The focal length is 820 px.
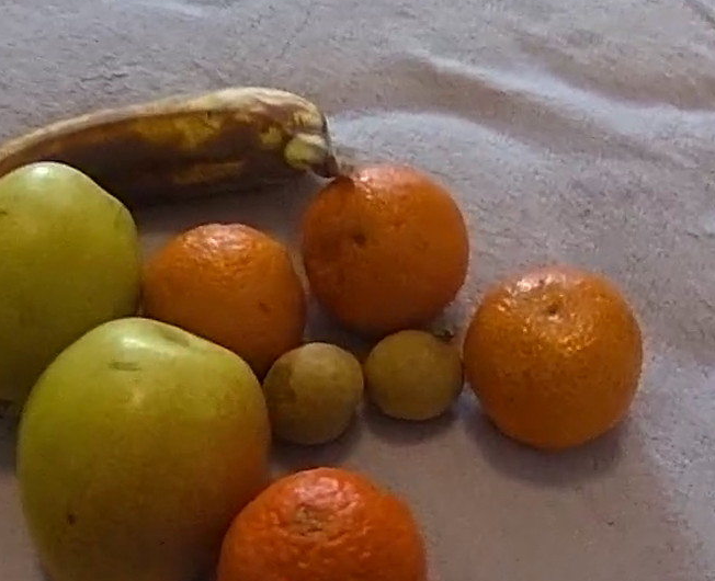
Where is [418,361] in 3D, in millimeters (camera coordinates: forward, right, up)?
(210, 16, -18)

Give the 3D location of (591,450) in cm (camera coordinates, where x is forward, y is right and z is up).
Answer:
(21.0, 6.3, -4.1)

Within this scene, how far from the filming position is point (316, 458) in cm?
21.0

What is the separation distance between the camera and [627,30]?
0.32m

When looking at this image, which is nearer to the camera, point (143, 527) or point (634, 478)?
point (143, 527)

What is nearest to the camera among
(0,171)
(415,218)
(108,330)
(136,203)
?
(108,330)

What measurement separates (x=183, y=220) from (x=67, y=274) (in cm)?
6.7

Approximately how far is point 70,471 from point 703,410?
16.8 cm

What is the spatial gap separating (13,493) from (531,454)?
0.463ft

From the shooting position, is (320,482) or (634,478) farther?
(634,478)

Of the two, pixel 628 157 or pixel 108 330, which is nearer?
pixel 108 330

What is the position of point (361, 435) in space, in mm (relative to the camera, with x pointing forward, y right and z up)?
(214, 1, -38)

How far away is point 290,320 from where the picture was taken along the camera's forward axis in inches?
8.42

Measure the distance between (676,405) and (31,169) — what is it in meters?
0.19

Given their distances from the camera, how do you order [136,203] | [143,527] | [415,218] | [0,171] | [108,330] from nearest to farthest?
[143,527] < [108,330] < [415,218] < [0,171] < [136,203]

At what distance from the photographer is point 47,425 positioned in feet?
0.57

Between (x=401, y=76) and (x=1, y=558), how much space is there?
0.22 m

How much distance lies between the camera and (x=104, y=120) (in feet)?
0.84

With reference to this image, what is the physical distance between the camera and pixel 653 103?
295mm

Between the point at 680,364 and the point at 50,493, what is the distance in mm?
173

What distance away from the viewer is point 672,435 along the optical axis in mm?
212

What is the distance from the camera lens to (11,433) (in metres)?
0.22

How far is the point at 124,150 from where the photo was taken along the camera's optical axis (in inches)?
9.96
